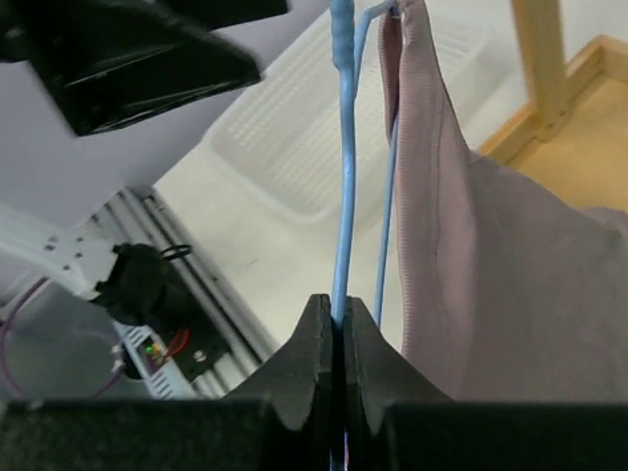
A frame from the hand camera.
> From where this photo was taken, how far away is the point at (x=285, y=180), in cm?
about 76.8 centimeters
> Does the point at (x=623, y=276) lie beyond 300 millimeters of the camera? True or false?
true
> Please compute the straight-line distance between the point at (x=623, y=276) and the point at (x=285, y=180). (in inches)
about 18.4 inches
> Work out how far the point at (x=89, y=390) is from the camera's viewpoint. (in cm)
about 72.7 centimeters
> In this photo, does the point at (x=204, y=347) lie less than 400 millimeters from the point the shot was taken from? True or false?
false
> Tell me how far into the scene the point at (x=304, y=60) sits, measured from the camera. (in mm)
about 764 millimeters
